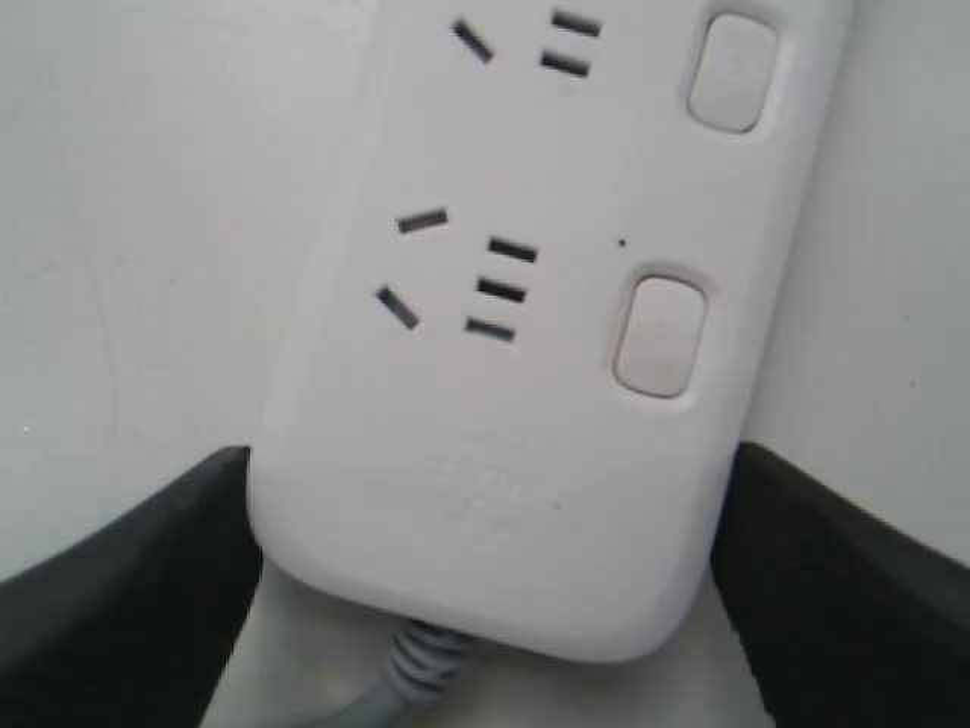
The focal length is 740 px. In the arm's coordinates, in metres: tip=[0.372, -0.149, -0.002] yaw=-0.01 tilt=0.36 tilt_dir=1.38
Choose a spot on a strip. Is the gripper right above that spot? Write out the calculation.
Strip: pixel (514, 457)
Where the gripper would land: (492, 529)
Gap right in the image ≈ 0.002 m
Gap up in the image ≈ 0.014 m
Image right, in the arm's axes = (cos(yaw), sin(yaw)) = (cos(-0.01), sin(-0.01)) = (1.000, -0.010)
Image up, in the arm's axes = (-sin(yaw), cos(yaw)) = (0.010, 1.000)
Move = gap right · image right + gap up · image up = 0.002 · (1.000, -0.010) + 0.014 · (0.010, 1.000) = (0.002, 0.014) m
Goal = tip + move = (0.372, -0.149) + (0.002, 0.014) = (0.374, -0.135) m
Distance to move = √(0.002² + 0.014²) = 0.014 m
Lined up (within 0.02 m)? 0.014 < 0.02, so yes
